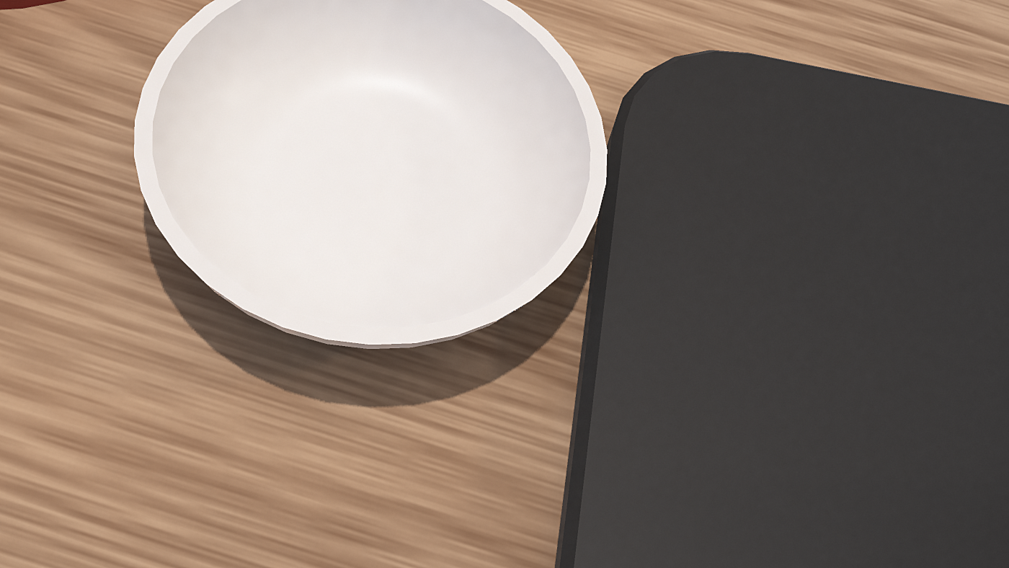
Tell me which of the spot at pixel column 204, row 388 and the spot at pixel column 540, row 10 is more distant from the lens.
spot at pixel column 540, row 10
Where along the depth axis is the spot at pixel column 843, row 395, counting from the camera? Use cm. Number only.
24.7
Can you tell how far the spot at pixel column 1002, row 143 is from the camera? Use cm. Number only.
28.1
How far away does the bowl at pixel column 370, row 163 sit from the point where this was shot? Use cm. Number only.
26.5
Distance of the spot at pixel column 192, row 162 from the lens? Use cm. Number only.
25.2
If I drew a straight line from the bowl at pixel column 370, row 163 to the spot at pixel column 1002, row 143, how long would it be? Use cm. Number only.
12.5
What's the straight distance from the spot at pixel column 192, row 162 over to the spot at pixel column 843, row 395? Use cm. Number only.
12.1
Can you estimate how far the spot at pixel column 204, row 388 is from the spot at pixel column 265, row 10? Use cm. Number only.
7.2
